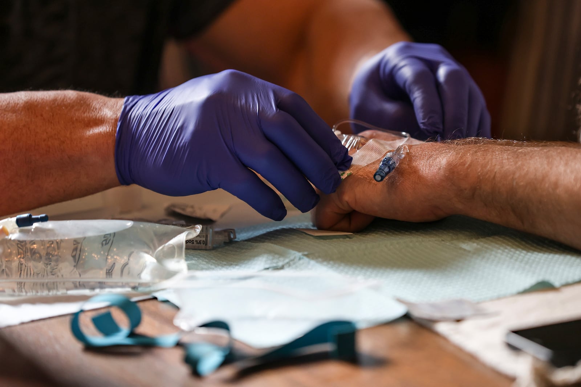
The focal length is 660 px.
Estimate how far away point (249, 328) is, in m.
0.367
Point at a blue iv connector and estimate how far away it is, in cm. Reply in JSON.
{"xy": [390, 162], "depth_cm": 51.2}
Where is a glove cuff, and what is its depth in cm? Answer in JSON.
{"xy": [124, 141], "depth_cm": 54.7}
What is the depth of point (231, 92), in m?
0.525
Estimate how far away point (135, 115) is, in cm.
55.7
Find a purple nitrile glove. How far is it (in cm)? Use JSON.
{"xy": [228, 143], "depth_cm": 51.1}
